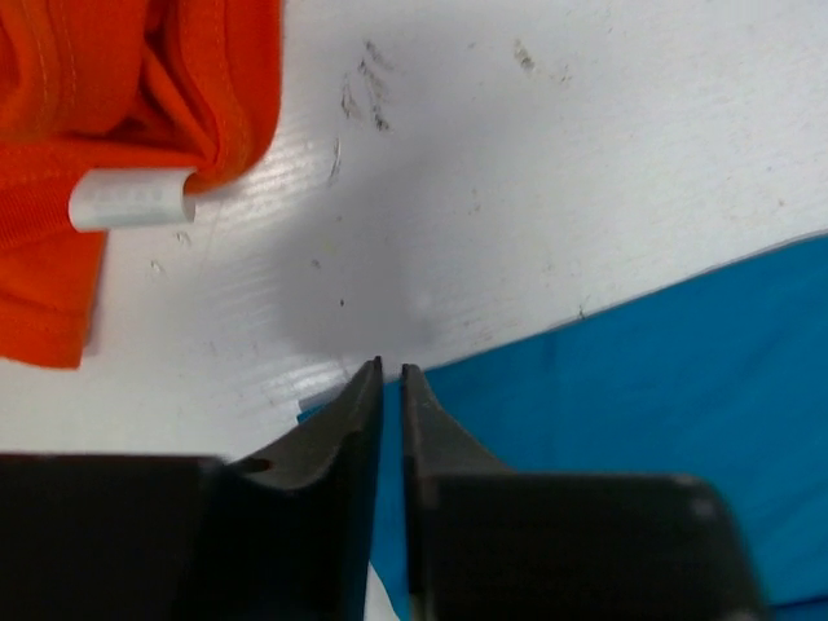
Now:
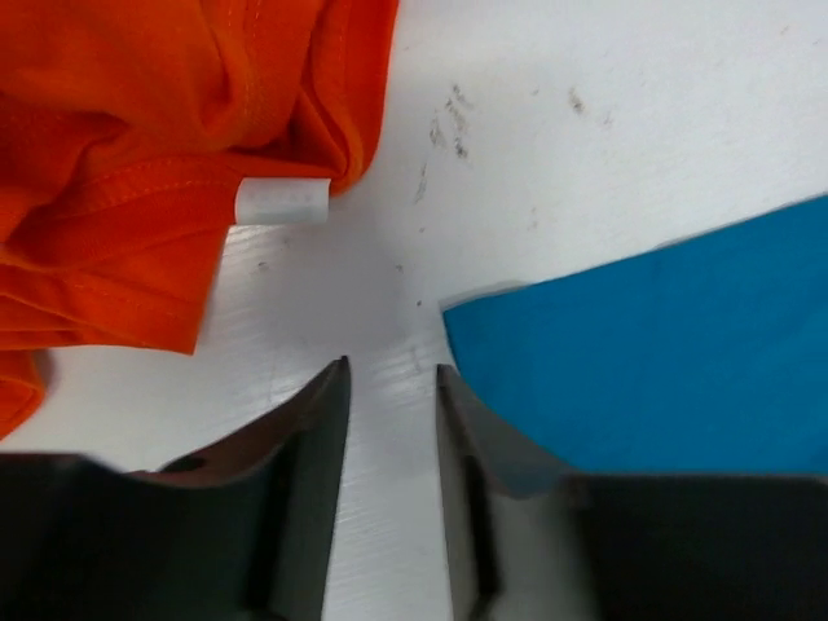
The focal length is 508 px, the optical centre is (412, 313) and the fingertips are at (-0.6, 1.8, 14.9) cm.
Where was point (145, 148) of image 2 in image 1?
out of view
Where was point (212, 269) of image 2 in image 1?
[95, 271]
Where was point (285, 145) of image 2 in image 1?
[148, 124]
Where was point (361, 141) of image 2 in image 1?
[246, 117]
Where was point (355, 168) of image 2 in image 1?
[231, 153]
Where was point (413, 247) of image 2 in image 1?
[330, 239]
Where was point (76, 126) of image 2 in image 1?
out of view
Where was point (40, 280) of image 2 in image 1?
out of view
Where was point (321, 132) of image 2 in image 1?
[178, 110]
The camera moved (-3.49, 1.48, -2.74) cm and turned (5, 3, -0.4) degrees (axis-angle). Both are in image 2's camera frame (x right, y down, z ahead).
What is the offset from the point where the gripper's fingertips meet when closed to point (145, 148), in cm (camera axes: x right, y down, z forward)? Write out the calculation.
In image 1: out of view, so can't triangulate
Depth by eye ≈ 15.0 cm
Right of the camera ≈ -8.0 cm
Down from the camera ≈ -5.0 cm
Offset = (right, down, depth) − fingertips = (-8.0, -5.0, 15.0) − (-0.6, 1.8, 14.9) = (-7.4, -6.8, 0.1) cm
If I closed now, would that point be between the fingertips? no
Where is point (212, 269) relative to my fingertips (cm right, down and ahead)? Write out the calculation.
In image 1: (95, 271)
Lens distortion: small
With the camera's turn undone = (95, 271) rotated by (-5, -3, 0.4) degrees = (58, 312)
Shift in x = 58 − 212 = -154 px
Pixels from centre = 58 − 412 = -354 px
Depth = (focal length × move right − pixels from centre × move ahead) ÷ shift = (508 × (-3.49) − (-354) × (-2.74)) ÷ (-154) = (-1772.92 − 969.96) ÷ (-154) = -2742.88 ÷ (-154) = 17.8 cm
Right of the camera = (x − centre x) × depth ÷ focal length = (212 − 412) × 17.8 ÷ 508 = -7.0 cm
Down from the camera = (y − centre y) × depth ÷ focal length = (269 − 313) × 17.8 ÷ 508 = -1.5 cm
Offset = (right, down, depth) − fingertips = (-7.0, -1.5, 17.8) − (-0.6, 1.8, 14.9) = (-6.4, -3.3, 2.9) cm
If I closed now, would that point be between the fingertips? no
